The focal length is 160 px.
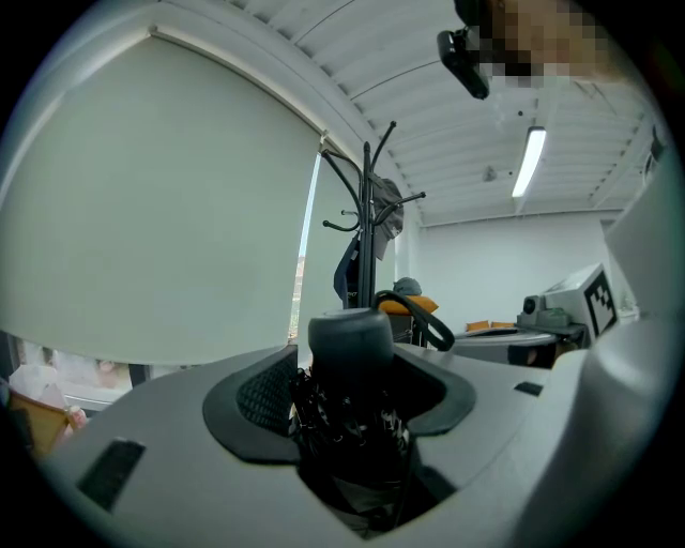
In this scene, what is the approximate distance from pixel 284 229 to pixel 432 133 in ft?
6.18

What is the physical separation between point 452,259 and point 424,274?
61.7 centimetres

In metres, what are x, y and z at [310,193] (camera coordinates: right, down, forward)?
(-0.220, -0.569, 1.107)

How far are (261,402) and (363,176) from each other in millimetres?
606

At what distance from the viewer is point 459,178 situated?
73.32 inches

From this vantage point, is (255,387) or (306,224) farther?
(306,224)

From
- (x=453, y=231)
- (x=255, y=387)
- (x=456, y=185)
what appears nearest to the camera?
(x=255, y=387)

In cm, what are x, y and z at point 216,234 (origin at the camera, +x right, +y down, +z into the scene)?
(-58.3, -16.7, 63.9)

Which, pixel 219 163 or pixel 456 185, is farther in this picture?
pixel 456 185

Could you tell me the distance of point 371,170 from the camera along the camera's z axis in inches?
19.43

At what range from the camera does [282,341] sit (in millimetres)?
874

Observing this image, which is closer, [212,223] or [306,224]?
[212,223]

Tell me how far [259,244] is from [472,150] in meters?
2.46

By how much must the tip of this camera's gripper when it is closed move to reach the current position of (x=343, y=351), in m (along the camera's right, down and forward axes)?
(-0.007, -0.008, -0.026)

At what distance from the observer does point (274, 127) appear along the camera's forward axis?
2.814 ft

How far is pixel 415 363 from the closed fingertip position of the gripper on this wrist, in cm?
4.7

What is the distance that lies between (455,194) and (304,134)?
2.51m

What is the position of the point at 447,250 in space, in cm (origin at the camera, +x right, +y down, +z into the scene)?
(209.5, -38.2, 280.9)

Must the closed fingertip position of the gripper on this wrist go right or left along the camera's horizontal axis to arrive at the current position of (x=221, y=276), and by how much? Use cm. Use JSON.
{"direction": "left", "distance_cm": 56.7}

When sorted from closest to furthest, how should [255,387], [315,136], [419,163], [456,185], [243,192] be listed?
1. [255,387]
2. [243,192]
3. [315,136]
4. [419,163]
5. [456,185]

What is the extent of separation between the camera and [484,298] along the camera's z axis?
227.1 cm

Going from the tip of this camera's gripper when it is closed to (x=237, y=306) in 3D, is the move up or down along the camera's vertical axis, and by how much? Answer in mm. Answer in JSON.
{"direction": "down", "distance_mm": 124}

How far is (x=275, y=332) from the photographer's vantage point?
851 millimetres

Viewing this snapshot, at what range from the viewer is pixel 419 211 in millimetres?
2836

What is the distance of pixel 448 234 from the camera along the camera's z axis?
9.361 feet

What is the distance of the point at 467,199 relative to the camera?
2.27 metres

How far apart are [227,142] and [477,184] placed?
3061 millimetres
